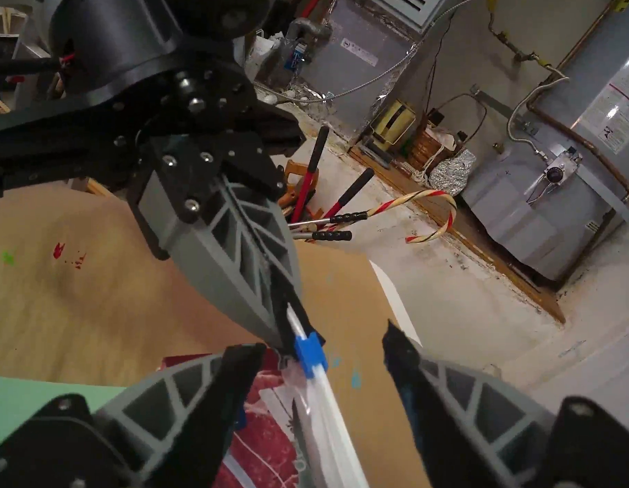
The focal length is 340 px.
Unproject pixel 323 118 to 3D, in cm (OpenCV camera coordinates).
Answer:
(3.6, -50.9, 135.0)

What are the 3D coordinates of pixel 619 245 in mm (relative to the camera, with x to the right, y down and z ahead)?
(1276, -6, 1210)

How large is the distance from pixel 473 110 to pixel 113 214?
66.41 inches

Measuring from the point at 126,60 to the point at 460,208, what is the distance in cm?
148.0

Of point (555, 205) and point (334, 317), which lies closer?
point (334, 317)

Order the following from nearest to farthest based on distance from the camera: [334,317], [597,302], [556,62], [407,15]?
[334,317] < [407,15] < [597,302] < [556,62]

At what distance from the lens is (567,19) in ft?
4.27

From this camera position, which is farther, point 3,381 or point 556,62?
point 556,62

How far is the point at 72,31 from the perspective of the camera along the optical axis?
14.0cm

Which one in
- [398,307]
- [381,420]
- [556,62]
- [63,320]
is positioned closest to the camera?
[63,320]

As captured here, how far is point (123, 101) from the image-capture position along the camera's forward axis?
12.7cm

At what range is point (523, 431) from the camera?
0.204 feet

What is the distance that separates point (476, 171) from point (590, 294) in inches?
28.06

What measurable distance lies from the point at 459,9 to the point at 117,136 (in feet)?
6.00

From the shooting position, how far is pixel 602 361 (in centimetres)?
100.8

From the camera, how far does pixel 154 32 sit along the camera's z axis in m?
0.14

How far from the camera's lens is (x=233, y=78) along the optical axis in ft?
0.51

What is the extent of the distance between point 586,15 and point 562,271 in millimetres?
1219

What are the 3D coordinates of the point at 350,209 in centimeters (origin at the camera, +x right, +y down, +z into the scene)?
(12.9, -12.9, 121.7)

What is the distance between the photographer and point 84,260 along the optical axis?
21.1 cm

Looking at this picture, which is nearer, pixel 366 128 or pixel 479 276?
pixel 479 276

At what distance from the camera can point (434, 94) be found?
1.57 metres

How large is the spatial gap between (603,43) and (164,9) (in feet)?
5.20
